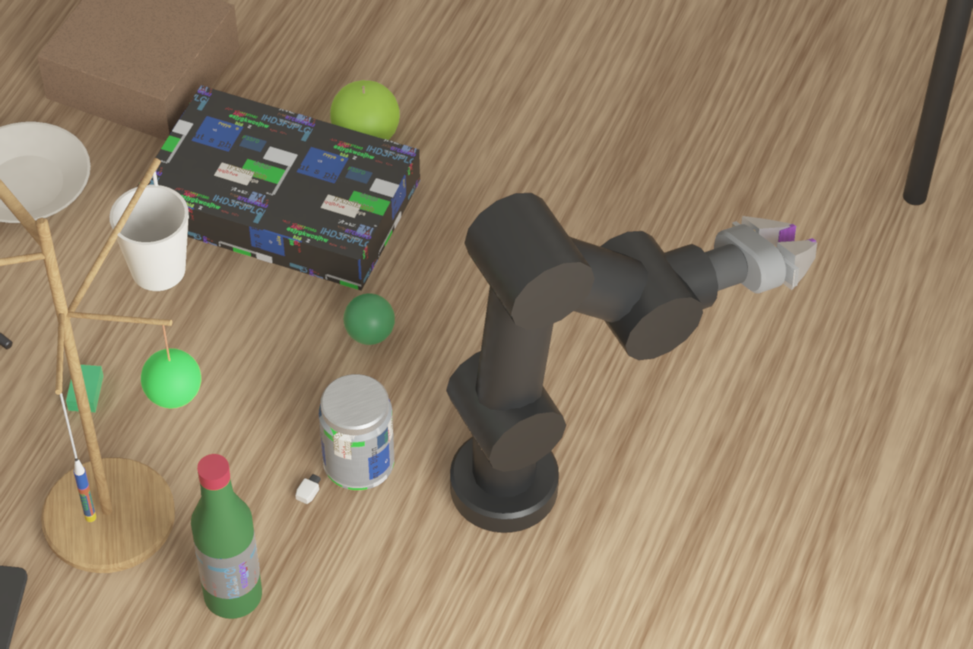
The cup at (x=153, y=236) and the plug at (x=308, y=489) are 0.34 m apart.
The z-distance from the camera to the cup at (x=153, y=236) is 2.24 m.
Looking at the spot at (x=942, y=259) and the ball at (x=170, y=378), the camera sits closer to the ball at (x=170, y=378).
